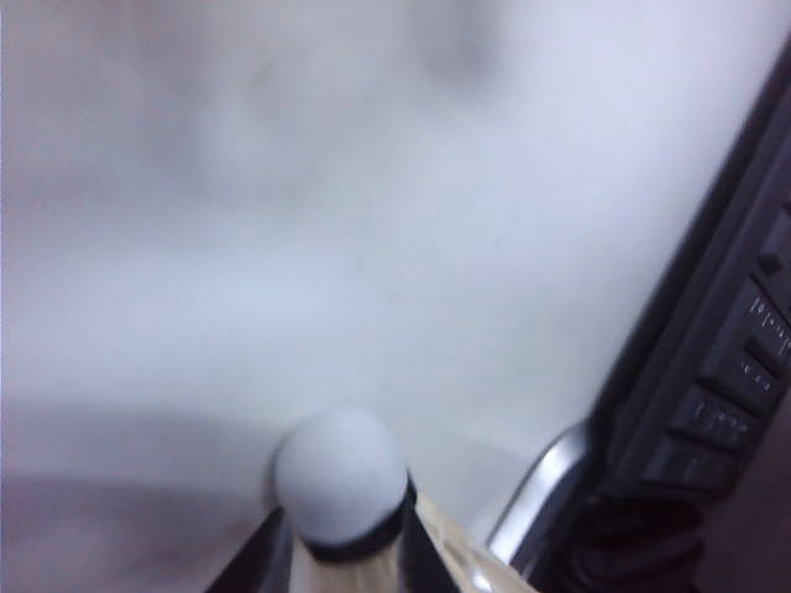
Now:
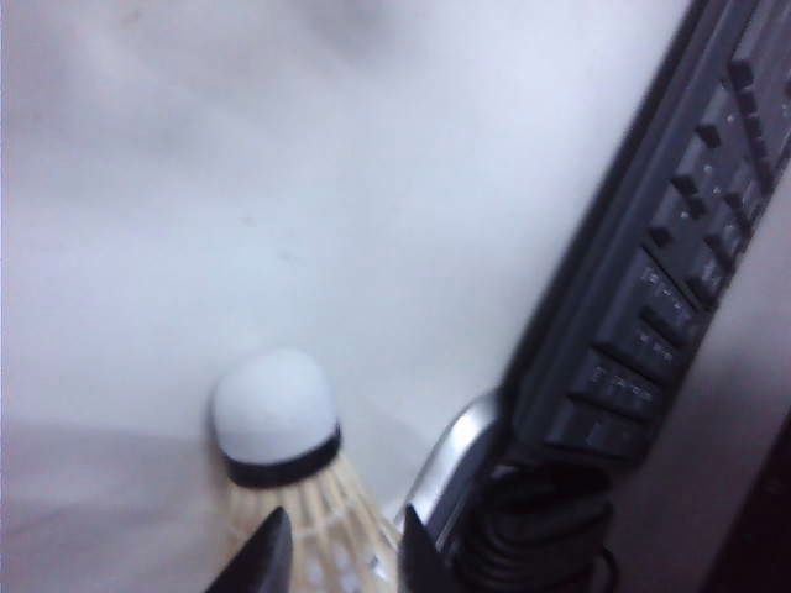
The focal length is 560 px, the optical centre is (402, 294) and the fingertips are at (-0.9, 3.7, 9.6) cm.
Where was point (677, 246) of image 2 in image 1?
[785, 273]
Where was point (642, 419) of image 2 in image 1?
[735, 450]
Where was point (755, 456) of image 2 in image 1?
out of view
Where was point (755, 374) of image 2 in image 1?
out of view
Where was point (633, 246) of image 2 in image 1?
[741, 276]
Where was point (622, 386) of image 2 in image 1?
[721, 420]
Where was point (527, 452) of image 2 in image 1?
[621, 488]
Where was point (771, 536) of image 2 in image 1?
out of view
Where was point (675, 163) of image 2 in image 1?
[786, 190]
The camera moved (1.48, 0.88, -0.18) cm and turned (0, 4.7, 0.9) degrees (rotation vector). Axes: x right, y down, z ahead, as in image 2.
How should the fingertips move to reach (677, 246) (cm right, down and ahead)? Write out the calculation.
Same point in image 1: (785, 273)
Lens distortion: small
Corrected for the turn = (785, 273) rotated by (0, -4.7, -0.9) degrees = (721, 269)
Disparity in x = 721 - 677 = 44 px
Pixels from centre = 721 - 402 = 319 px
Depth = (focal length * move right - pixels from centre * move ahead) / disparity = (560 * 1.48 - 319 * (-0.18)) / 44 = (828.8 - (-57.42)) / 44 = 886.22 / 44 = 20.1 cm
Right of the camera = (x - centre x) * depth / focal length = (677 - 402) * 20.1 / 560 = 9.9 cm
Down from the camera = (y - centre y) * depth / focal length = (246 - 294) * 20.1 / 560 = -1.7 cm
From the fingertips = (right, down, depth) - fingertips = (9.9, -1.7, 20.1) - (-0.9, 3.7, 9.6) = (10.8, -5.4, 10.5) cm
Between the fingers? no
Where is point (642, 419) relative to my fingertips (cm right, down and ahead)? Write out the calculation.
Same point in image 1: (735, 450)
Lens distortion: small
Corrected for the turn = (735, 450) rotated by (0, -4.7, -0.9) degrees = (678, 439)
Disparity in x = 678 - 642 = 36 px
Pixels from centre = 678 - 402 = 276 px
Depth = (focal length * move right - pixels from centre * move ahead) / disparity = (560 * 1.48 - 276 * (-0.18)) / 36 = (828.8 - (-49.68)) / 36 = 878.48 / 36 = 24.4 cm
Right of the camera ~ 10.3 cm
Down from the camera ~ 5.4 cm
From the fingertips = (right, down, depth) - fingertips = (10.3, 5.4, 24.4) - (-0.9, 3.7, 9.6) = (11.2, 1.7, 14.8) cm
Between the fingers? no
